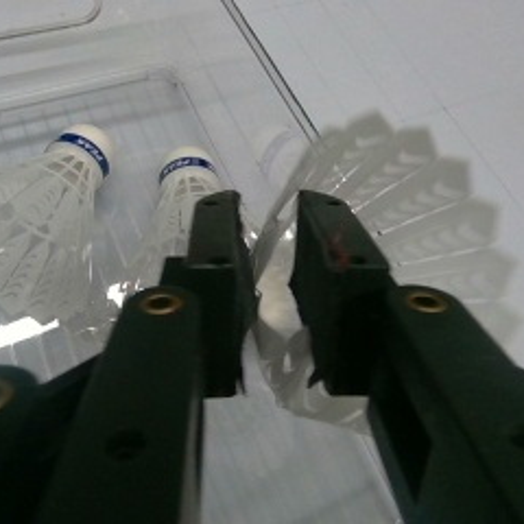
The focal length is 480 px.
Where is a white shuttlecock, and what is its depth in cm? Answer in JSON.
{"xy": [31, 269], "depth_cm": 19.2}
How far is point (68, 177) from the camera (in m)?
0.174
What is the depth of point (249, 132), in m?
0.242
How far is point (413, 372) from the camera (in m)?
0.062
